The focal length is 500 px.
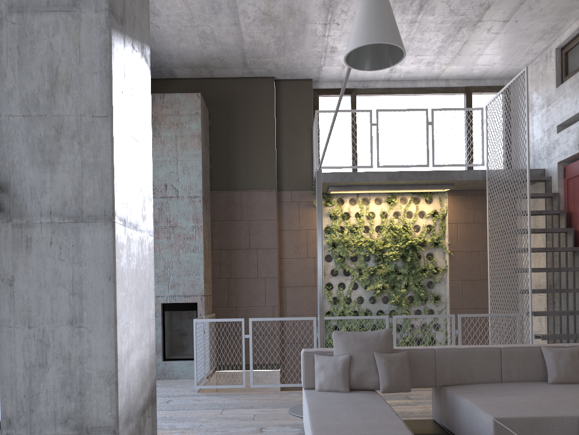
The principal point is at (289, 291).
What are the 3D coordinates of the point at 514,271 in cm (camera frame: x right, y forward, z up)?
(318, 700, 30)

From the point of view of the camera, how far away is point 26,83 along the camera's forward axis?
1.70 metres

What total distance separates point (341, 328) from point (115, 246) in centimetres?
739

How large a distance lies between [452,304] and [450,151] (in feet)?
9.07

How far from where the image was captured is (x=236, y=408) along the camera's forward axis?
19.0 feet

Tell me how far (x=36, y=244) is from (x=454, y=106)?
8.82 metres

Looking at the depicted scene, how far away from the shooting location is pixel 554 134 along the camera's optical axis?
7.65m

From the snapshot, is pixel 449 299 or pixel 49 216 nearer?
pixel 49 216

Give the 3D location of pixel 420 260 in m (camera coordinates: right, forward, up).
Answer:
(2.36, 8.93, 0.57)

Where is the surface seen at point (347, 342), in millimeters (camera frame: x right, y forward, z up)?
(525, 4489, -458)

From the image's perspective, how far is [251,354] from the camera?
22.0 feet

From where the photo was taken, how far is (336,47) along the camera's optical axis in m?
7.69

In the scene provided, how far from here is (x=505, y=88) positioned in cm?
711

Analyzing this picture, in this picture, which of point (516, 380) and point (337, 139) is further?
point (337, 139)

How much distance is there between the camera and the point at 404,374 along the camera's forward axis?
4391 millimetres

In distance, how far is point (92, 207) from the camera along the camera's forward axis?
1704 mm

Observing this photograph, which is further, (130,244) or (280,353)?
(280,353)

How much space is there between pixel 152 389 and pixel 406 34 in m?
7.09

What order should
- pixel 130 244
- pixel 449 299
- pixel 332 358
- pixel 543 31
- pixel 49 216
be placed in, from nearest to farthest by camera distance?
pixel 49 216 < pixel 130 244 < pixel 332 358 < pixel 543 31 < pixel 449 299

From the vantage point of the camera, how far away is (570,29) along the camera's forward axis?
7.18 meters

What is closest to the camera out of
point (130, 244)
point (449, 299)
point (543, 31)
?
point (130, 244)

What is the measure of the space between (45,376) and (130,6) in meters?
1.44

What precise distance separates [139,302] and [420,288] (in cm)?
750
